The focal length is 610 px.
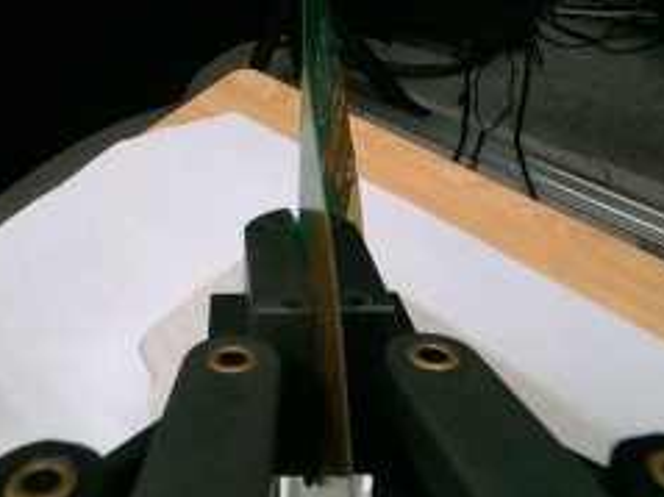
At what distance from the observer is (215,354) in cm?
7.0

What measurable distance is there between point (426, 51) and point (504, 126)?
40.7cm

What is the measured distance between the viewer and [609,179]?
56.18 inches

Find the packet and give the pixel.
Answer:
(318, 145)

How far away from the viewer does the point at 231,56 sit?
5.178ft

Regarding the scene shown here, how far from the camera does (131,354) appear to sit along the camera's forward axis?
441mm

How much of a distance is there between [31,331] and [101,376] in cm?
8.0

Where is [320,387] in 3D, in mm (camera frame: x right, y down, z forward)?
(-2, 18, 79)

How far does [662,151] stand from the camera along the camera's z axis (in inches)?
57.70

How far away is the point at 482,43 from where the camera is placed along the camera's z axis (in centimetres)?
172.9

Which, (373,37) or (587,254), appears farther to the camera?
(373,37)

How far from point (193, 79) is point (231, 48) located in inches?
5.57

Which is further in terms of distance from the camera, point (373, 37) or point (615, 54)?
point (373, 37)

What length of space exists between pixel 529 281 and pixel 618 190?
1.076 metres

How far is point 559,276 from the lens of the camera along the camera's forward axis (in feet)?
1.559

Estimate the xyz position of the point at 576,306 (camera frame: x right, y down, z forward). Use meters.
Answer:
(0.163, 0.039, 0.438)

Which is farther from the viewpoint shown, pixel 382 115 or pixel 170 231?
pixel 382 115

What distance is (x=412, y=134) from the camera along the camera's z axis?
1.584m
